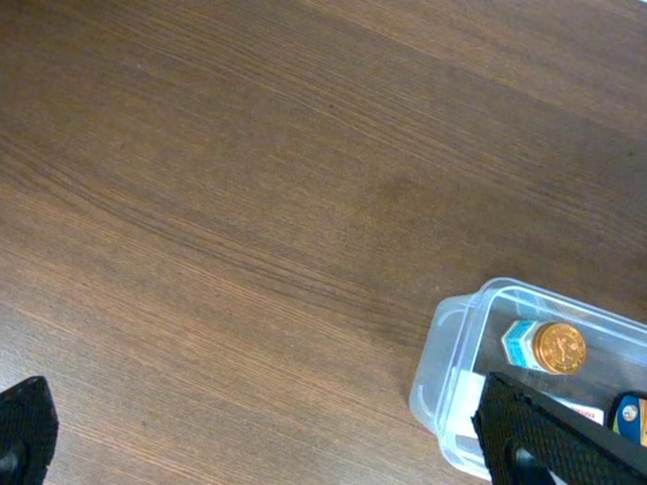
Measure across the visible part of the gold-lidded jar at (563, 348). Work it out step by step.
Actual size ~ 4.2 cm
Opposite edges: (533, 348), (585, 348)
Apparent size = 585 - 533 = 52 px
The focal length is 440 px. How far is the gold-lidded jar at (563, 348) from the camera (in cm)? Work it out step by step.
Distance from the camera = focal length * actual size / apparent size = 440 * 4.2 / 52 = 35.5 cm
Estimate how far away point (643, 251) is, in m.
0.413
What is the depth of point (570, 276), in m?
0.407
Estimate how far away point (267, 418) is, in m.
0.378
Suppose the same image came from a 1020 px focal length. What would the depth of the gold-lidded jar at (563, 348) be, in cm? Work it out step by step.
Distance from the camera = focal length * actual size / apparent size = 1020 * 4.2 / 52 = 82.4 cm
